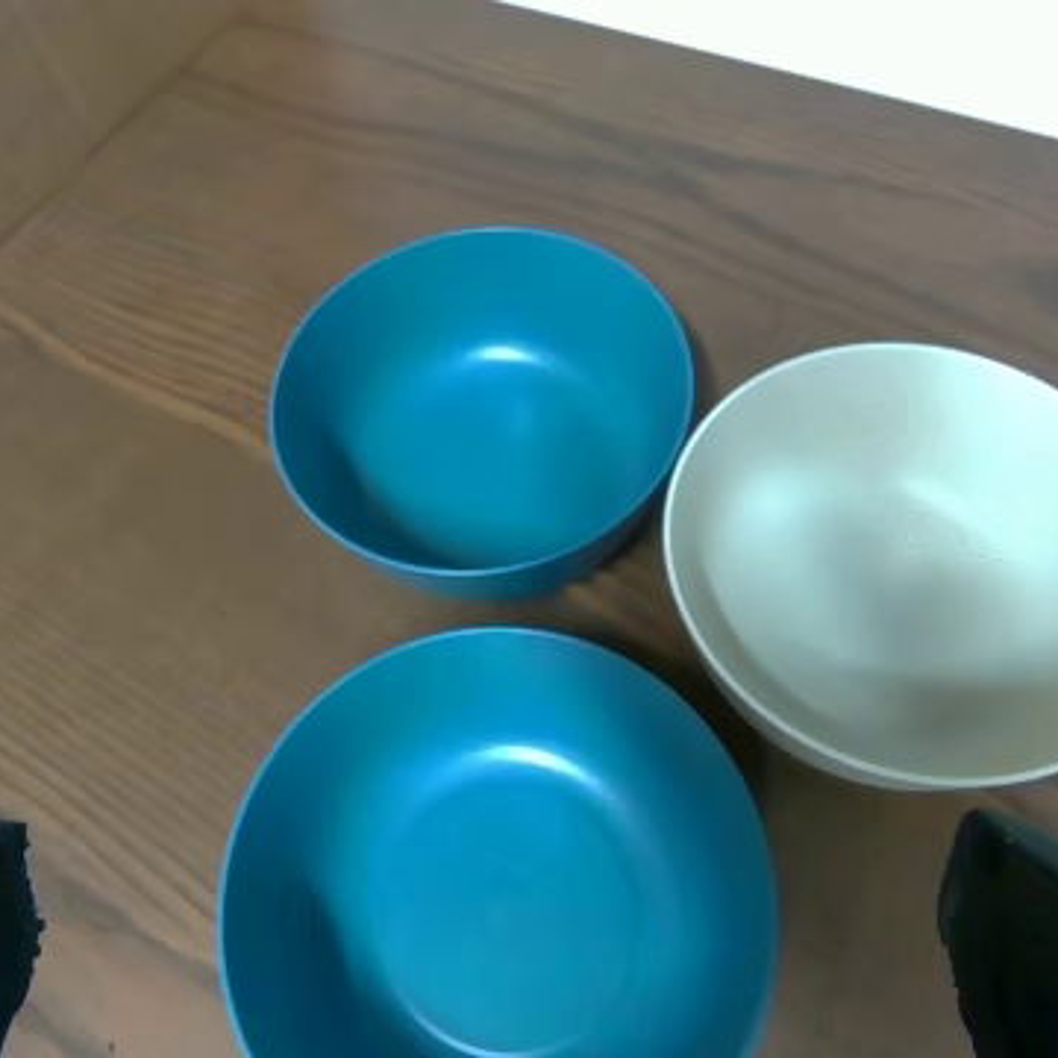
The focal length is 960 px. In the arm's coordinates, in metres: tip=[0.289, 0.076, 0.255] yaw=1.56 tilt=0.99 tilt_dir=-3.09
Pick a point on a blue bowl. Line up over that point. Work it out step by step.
Blue bowl: at (492, 853)
Spot straight below the gripper: (538, 1020)
Gap right in the picture ≈ -0.016 m
Gap up in the picture ≈ 0.054 m
Picture right, in the arm's axes = (cos(yaw), sin(yaw)) = (cos(1.56), sin(1.56)) = (0.011, 1.000)
Picture up, in the arm's axes = (-sin(yaw), cos(yaw)) = (-1.000, 0.011)
Move = gap right × picture right + gap up × picture up = -0.016 × (0.011, 1.000) + 0.054 × (-1.000, 0.011) = (-0.054, -0.015) m
New position = tip + move = (0.289, 0.076) + (-0.054, -0.015) = (0.235, 0.061) m
Length of the move = √((-0.054)² + (-0.015)²) = 0.056 m
Lined up to begin with (within 0.02 m)? 0.056 ≥ 0.02, so no
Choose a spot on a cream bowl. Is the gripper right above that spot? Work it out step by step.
Cream bowl: at (927, 559)
Spot straight below the gripper: (538, 1020)
Gap right in the picture ≈ 0.162 m
Gap up in the picture ≈ 0.166 m
Picture right, in the arm's axes = (cos(yaw), sin(yaw)) = (cos(1.56), sin(1.56)) = (0.011, 1.000)
Picture up, in the arm's axes = (-sin(yaw), cos(yaw)) = (-1.000, 0.011)
Move = gap right × picture right + gap up × picture up = 0.162 × (0.011, 1.000) + 0.166 × (-1.000, 0.011) = (-0.164, 0.164) m
New position = tip + move = (0.289, 0.076) + (-0.164, 0.164) = (0.125, 0.240) m
Length of the move = √((-0.164)² + 0.164²) = 0.232 m
Lined up (within 0.02 m)? 0.232 ≥ 0.02, so no
